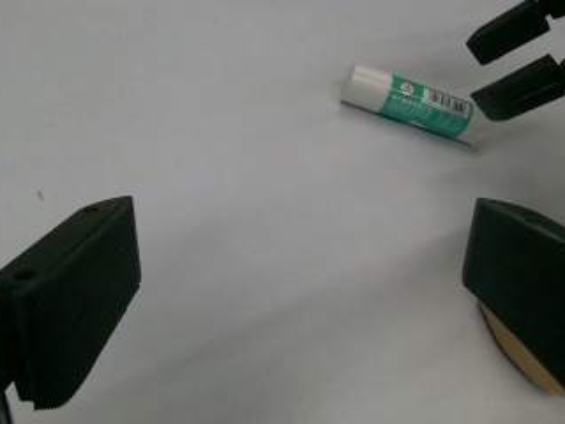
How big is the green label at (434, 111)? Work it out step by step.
Physical size ~ 5.4 cm
Edge pixels: (389, 95), (467, 123)
Size in pixels = sqrt((467 - 389)**2 + (123 - 95)**2) = 83 px
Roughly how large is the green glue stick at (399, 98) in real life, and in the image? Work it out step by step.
Physical size ~ 9.6 cm
Edge pixels: (347, 80), (485, 129)
Size in pixels = sqrt((485 - 347)**2 + (129 - 80)**2) = 146 px
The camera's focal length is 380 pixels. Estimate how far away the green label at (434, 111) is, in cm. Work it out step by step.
Distance from the camera = focal length * physical size / size in pixels = 380 * 5.4 / 83 = 24.7 cm
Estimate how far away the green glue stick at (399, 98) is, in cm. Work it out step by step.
Distance from the camera = focal length * physical size / size in pixels = 380 * 9.6 / 146 = 25.0 cm
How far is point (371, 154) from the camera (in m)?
0.24
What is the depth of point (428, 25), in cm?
34.1
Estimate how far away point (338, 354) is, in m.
0.17
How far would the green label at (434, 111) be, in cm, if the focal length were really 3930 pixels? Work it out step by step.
Distance from the camera = focal length * physical size / size in pixels = 3930 * 5.4 / 83 = 255.7 cm
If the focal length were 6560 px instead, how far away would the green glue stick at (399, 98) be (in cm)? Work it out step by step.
Distance from the camera = focal length * physical size / size in pixels = 6560 * 9.6 / 146 = 431.3 cm
